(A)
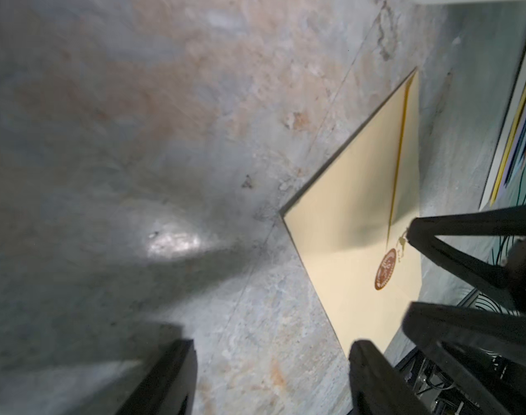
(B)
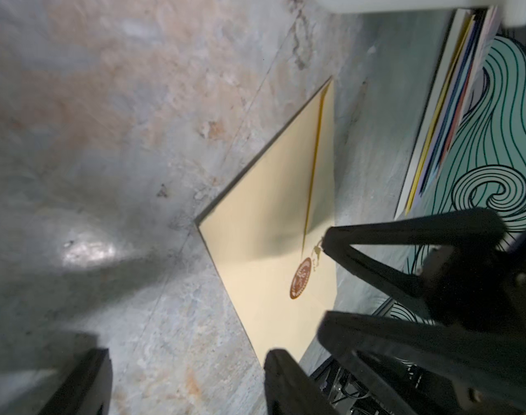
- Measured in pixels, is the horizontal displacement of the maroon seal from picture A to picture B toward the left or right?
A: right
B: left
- B
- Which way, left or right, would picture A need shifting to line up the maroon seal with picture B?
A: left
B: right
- A
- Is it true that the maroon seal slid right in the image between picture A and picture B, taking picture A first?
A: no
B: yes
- A
